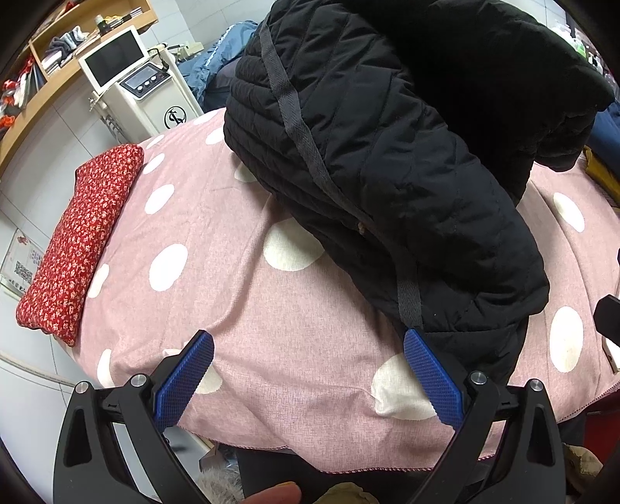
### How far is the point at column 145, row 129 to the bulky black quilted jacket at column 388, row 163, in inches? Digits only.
47.6

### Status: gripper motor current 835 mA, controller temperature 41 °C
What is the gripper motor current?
835 mA

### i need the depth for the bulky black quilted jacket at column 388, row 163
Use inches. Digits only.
4.2

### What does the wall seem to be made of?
White tiles

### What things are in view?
Black jacket, red pillow, dotted cloth, white machine, shelf, gripper

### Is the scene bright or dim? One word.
Bright

